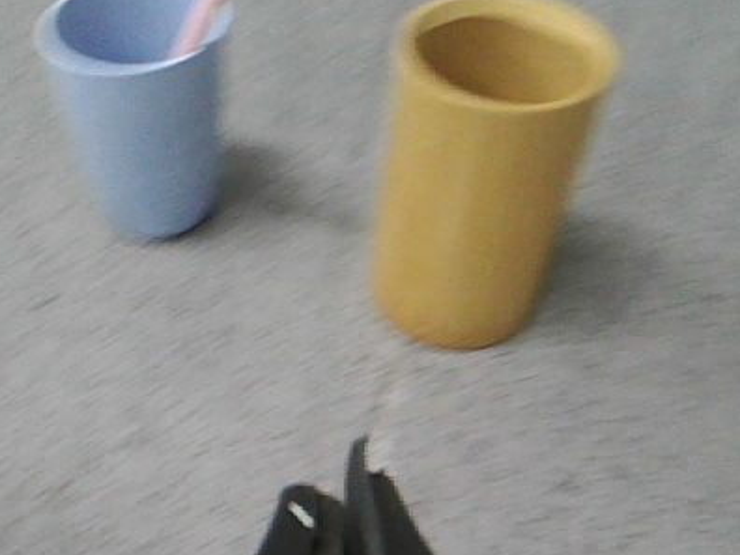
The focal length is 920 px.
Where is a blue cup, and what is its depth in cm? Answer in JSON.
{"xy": [139, 107], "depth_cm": 39.2}
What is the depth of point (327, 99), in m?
0.55
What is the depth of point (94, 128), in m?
0.40
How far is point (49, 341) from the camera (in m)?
0.42
